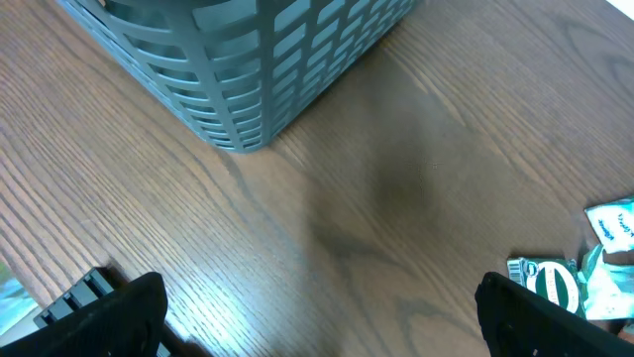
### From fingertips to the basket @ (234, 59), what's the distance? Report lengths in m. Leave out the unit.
0.122

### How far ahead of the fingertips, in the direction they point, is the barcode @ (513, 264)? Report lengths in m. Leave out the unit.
0.194

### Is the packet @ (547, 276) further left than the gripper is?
no

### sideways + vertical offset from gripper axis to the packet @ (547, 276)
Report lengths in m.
0.235 to the right and 0.162 down

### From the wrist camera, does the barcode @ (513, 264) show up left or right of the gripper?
right

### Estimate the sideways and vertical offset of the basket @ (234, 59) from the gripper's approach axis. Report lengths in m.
0.042 to the left and 0.055 up

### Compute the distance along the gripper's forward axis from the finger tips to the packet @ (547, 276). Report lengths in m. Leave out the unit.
0.181

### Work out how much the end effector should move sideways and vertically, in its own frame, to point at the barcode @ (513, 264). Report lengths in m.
0.206 to the right and 0.157 down

